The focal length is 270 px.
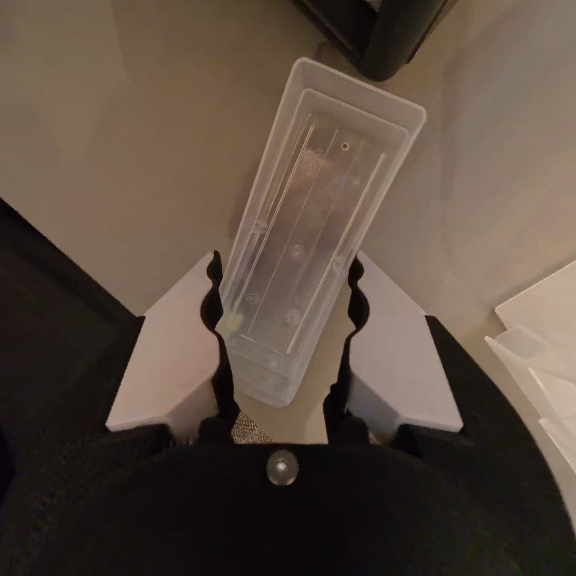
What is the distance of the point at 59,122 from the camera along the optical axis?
15.6 cm

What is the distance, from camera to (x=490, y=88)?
13.3 centimetres

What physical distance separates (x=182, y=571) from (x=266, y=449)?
0.019 m

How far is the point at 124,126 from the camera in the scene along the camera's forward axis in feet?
0.505

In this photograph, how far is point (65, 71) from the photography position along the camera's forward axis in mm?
148

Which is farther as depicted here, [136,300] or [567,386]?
[136,300]

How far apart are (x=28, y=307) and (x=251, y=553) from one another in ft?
0.840

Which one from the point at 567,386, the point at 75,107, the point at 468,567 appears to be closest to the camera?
the point at 468,567

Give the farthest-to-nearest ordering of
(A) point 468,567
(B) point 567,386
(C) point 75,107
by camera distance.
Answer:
(C) point 75,107
(B) point 567,386
(A) point 468,567

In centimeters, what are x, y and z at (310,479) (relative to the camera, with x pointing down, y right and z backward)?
(3.4, 0.4, -4.9)

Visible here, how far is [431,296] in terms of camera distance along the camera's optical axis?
0.547 feet

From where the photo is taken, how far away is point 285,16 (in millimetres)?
132

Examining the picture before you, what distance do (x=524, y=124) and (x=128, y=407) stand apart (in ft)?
0.673

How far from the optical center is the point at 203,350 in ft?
0.255

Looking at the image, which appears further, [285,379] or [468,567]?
[285,379]

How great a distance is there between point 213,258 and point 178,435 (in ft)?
0.238

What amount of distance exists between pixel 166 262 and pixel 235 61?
0.121 metres

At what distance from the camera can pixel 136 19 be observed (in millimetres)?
137

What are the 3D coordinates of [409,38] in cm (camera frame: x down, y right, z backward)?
(-8.9, 4.3, -9.4)

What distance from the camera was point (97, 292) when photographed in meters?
0.201

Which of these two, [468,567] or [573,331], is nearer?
[468,567]

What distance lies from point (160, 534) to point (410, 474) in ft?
0.138

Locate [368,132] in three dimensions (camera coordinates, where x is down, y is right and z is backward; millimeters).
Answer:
(-80, 41, -137)
